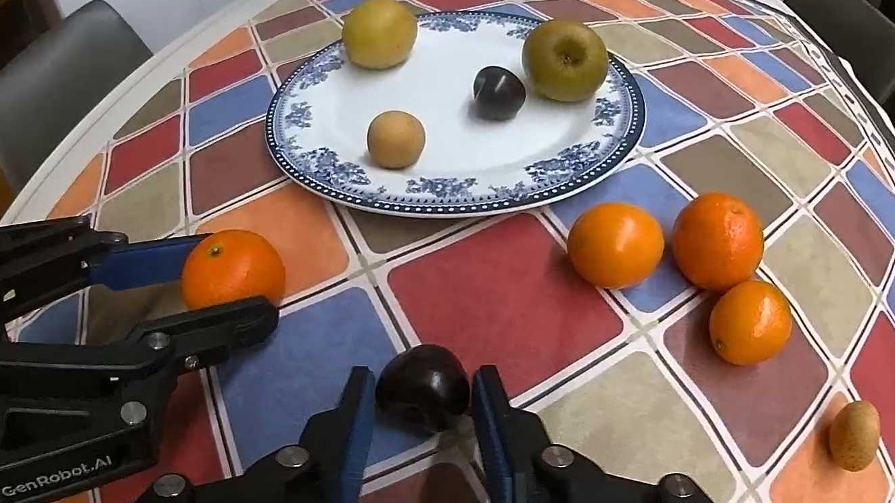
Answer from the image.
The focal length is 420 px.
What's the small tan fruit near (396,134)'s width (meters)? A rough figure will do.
0.03 m
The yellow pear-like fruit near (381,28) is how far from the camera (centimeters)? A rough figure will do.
22 cm
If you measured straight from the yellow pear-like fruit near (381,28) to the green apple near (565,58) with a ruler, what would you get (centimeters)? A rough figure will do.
11 cm
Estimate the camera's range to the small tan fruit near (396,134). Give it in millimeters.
179 mm
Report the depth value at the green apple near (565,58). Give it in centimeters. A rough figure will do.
19 cm
